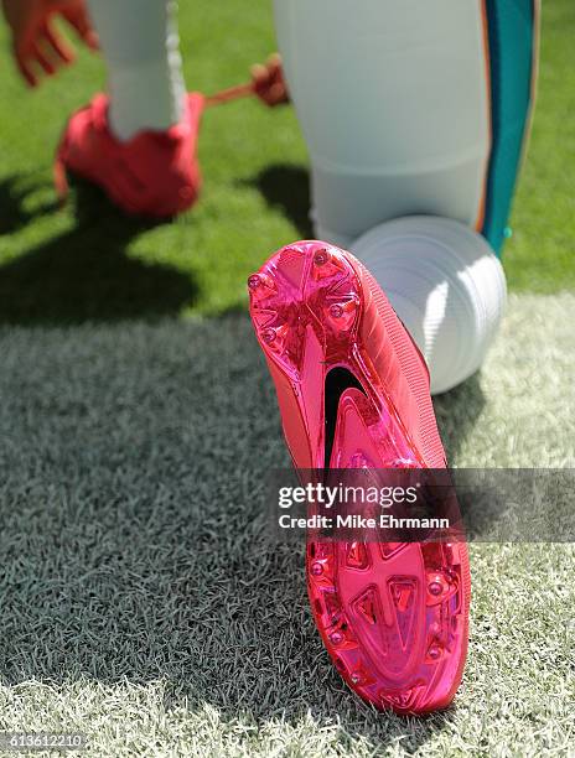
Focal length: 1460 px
Q1. What does the pink football cleat at column 374, row 427 measure lengthwise? (in centimeters) No need to be exact. Reply in plain English.
A1. Tip to tip, the pink football cleat at column 374, row 427 measures about 29cm.

Q2. Work out how far the pink football cleat at column 374, row 427 is from the camera's viewpoint. (in centimeters) No need to be exact. Reply in plain English.
A2. The pink football cleat at column 374, row 427 appears at a camera distance of 90cm.

